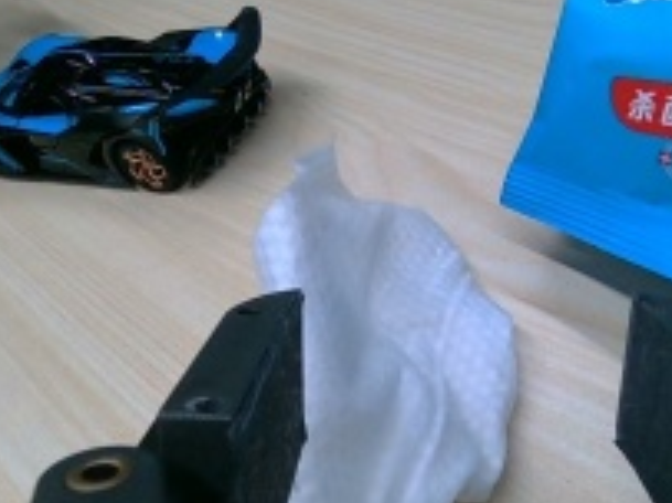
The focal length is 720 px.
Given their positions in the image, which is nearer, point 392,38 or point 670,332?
point 670,332

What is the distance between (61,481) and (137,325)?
14.9 centimetres

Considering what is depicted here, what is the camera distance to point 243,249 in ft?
0.732

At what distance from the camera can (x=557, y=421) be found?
0.153 metres

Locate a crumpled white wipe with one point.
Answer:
(395, 375)

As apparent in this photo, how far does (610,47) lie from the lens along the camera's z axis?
0.150 meters

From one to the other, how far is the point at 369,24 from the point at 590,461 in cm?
21.8

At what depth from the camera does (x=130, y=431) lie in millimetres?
183

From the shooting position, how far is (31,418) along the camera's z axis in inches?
7.70

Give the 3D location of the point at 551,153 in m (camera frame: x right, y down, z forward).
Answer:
(0.051, -0.023, 0.168)

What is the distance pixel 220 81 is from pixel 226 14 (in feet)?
0.397

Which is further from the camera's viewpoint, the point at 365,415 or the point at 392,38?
the point at 392,38

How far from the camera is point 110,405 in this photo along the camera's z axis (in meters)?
0.191

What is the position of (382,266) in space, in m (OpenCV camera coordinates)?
(0.011, 0.004, 0.169)

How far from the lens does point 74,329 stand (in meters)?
0.217

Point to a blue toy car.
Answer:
[104,100]

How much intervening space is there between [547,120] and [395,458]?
0.288ft

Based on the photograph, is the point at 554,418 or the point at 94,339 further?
the point at 94,339

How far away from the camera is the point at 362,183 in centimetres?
23.1
